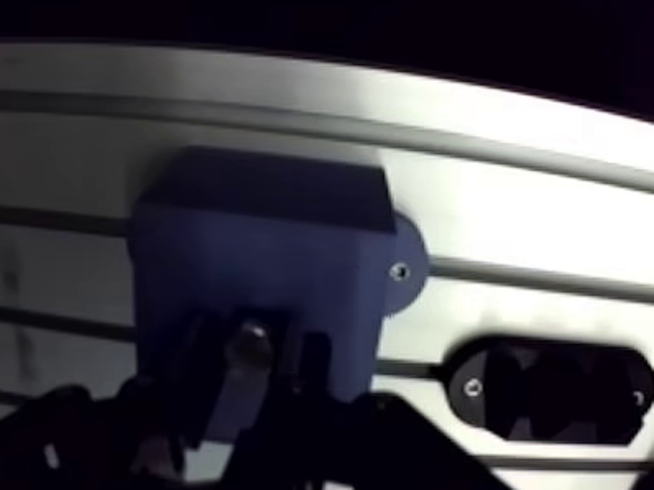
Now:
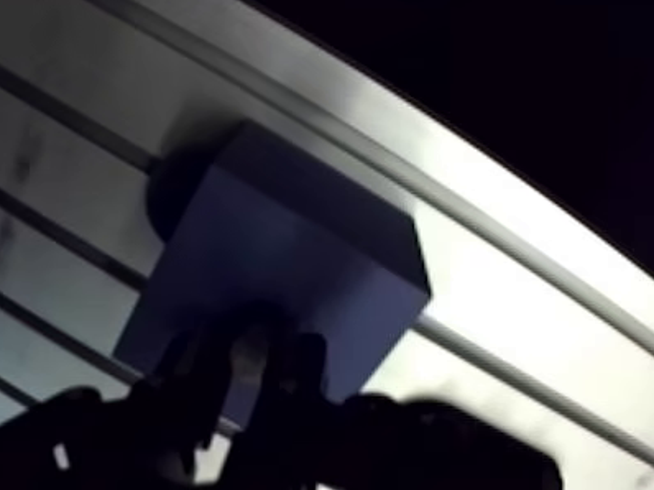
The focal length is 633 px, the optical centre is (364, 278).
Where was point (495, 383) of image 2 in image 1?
[544, 295]
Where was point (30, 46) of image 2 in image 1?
out of view
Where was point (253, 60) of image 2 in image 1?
[168, 90]
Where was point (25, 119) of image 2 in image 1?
[0, 237]
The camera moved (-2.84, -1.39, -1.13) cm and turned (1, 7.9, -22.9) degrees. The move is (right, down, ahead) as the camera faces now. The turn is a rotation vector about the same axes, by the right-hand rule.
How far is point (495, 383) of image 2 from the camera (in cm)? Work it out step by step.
Same point in image 1: (544, 295)
Lens distortion: small
With the camera's turn undone = (544, 295) rotated by (-1, -7.9, 22.9) degrees = (433, 355)
Shift in x = 433 − 495 = -62 px
Pixels from centre = 433 − 364 = 69 px
Depth = (focal length × move right − pixels from centre × move ahead) ÷ shift = (633 × (-2.84) − 69 × (-1.13)) ÷ (-62) = (-1797.72 − (-77.97)) ÷ (-62) = -1719.75 ÷ (-62) = 27.7 cm
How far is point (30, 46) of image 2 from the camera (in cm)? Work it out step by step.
Same point in image 1: out of view, so can't triangulate
Estimated depth ≈ 21.7 cm
